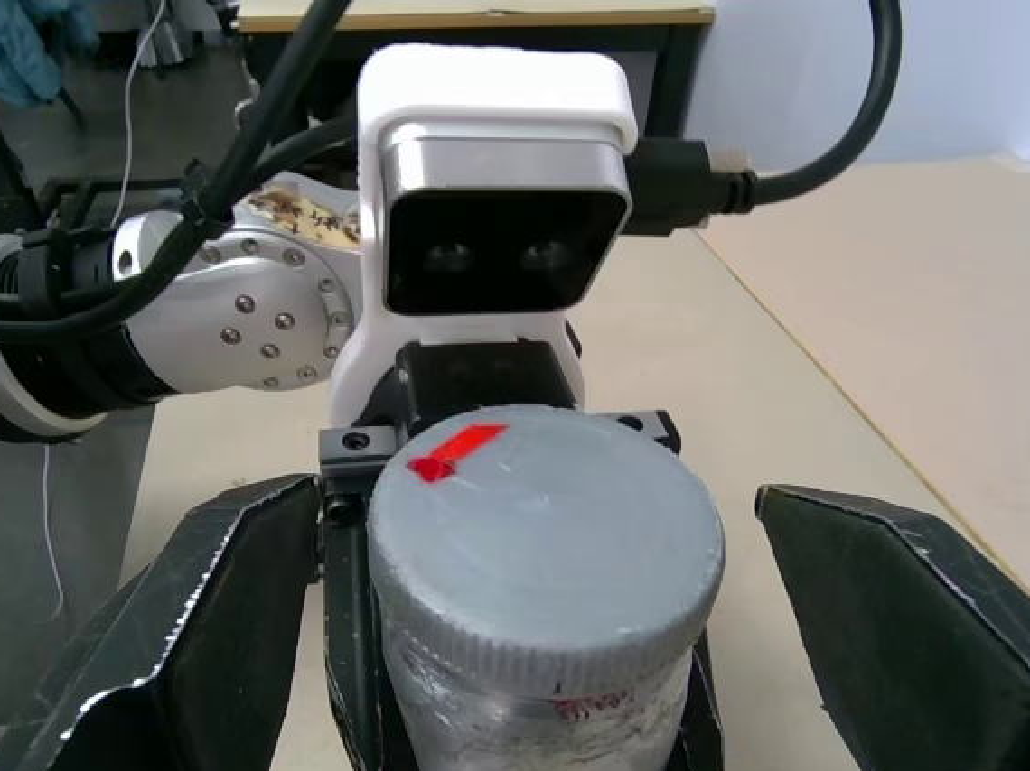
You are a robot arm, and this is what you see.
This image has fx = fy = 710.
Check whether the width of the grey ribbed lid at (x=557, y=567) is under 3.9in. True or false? True.
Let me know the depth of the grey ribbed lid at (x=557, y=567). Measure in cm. 8.4cm.
